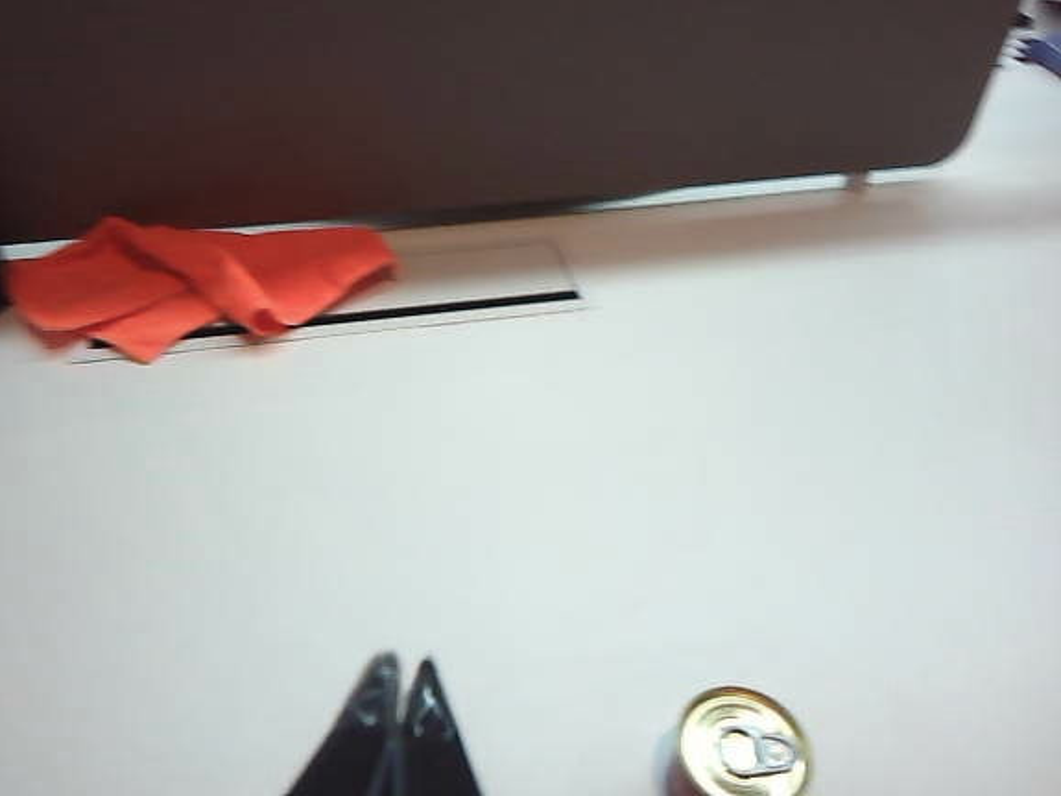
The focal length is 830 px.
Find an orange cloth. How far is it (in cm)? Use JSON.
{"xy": [131, 287], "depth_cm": 66.4}
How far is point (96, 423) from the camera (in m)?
0.555
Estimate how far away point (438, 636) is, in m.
0.429
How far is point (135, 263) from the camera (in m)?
0.682
